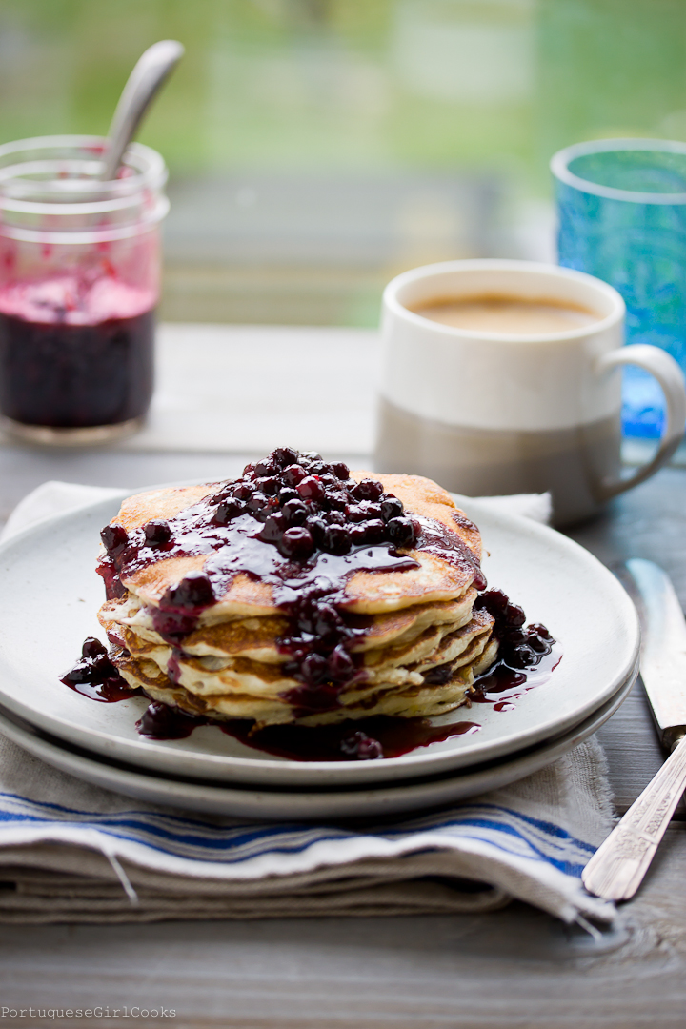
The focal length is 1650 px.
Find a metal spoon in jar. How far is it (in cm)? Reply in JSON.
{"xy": [138, 100], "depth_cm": 71.0}
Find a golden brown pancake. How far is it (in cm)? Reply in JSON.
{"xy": [269, 634], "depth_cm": 47.0}
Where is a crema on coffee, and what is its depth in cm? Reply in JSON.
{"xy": [507, 315], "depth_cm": 67.1}
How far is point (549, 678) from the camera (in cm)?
50.3
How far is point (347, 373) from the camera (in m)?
0.814
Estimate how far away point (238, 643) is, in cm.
46.9
